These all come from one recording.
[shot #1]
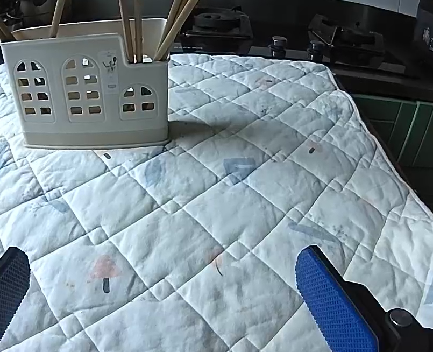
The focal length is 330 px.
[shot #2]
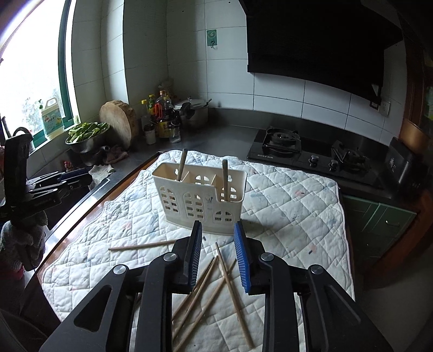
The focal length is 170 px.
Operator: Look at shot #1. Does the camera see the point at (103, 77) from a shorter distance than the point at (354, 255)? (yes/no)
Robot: no
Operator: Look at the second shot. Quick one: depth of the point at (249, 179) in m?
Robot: 0.551m
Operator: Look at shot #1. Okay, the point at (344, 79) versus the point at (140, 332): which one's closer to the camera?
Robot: the point at (140, 332)
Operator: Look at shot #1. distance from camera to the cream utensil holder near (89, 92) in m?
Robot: 0.342m
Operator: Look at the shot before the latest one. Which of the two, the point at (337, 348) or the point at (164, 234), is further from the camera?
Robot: the point at (164, 234)
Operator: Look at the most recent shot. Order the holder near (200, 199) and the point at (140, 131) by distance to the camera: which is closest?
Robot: the holder near (200, 199)
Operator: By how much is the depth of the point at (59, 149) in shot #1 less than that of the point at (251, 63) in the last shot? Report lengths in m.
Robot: 0.405m
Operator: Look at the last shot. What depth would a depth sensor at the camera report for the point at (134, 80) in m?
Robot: 0.790m
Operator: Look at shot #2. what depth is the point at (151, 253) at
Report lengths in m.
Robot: 0.337m
